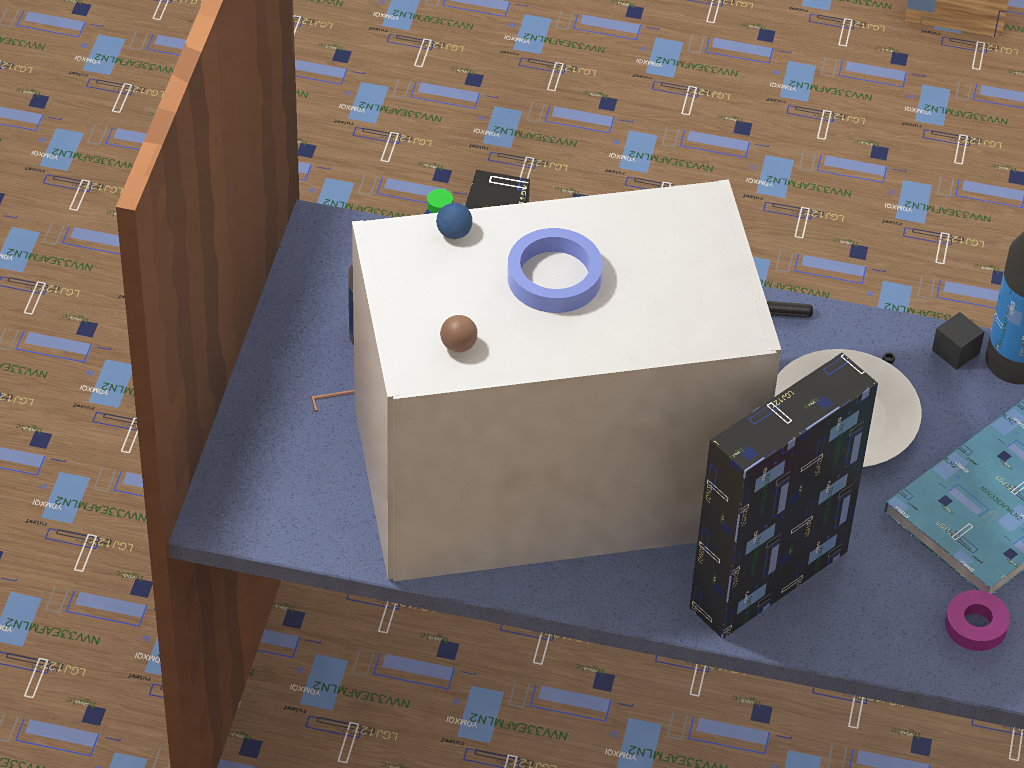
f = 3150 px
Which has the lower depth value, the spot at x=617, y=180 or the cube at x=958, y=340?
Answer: the cube at x=958, y=340
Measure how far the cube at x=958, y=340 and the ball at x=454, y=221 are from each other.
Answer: about 69 centimeters
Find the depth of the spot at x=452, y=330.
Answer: about 331 centimeters
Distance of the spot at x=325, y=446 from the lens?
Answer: about 366 centimeters
